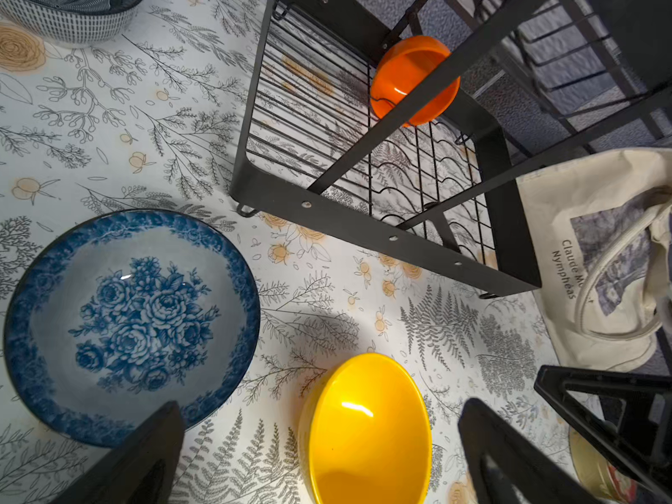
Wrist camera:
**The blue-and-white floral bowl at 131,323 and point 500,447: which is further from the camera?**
blue-and-white floral bowl at 131,323

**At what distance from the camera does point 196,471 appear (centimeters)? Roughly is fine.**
18

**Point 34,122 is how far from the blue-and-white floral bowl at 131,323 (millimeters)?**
150

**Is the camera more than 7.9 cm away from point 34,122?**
yes

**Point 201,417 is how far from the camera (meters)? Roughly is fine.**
0.15

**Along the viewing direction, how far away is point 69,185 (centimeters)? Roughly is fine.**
19

